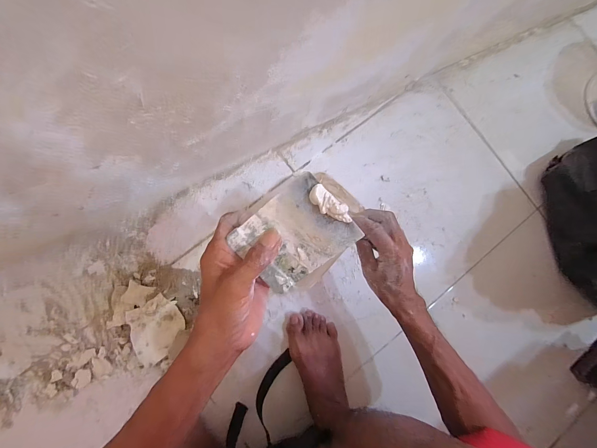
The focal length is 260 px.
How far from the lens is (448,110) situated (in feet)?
1.940

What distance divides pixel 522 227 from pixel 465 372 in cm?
41.6

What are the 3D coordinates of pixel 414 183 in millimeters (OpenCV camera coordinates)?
(257, -89, 574)

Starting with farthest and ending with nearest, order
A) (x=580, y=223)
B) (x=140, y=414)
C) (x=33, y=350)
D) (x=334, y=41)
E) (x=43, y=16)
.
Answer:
1. (x=580, y=223)
2. (x=33, y=350)
3. (x=334, y=41)
4. (x=140, y=414)
5. (x=43, y=16)

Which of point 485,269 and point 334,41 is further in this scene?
point 485,269

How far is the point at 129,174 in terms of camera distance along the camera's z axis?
1.198 feet

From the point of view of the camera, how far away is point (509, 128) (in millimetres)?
604

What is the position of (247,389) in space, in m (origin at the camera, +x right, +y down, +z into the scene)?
(-0.101, 0.326, 0.507)

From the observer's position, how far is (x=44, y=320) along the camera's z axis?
479 mm

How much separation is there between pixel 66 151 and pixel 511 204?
2.597 ft

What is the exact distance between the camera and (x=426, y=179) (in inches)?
22.90

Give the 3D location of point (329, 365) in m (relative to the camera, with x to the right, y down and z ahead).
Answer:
(0.058, 0.267, 0.488)

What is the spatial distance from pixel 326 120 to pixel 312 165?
0.328 ft

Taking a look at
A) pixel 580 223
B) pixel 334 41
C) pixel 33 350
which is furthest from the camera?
pixel 580 223

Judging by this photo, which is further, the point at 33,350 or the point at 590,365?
the point at 590,365

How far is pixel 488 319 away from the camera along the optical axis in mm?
550

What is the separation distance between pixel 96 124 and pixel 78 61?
77 mm

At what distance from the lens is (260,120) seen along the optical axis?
39.9 centimetres

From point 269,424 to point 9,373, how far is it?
481 mm

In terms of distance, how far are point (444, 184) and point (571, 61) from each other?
18.41 inches

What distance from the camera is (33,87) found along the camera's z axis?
7.31 inches

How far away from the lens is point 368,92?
523mm

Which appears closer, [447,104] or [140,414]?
[140,414]
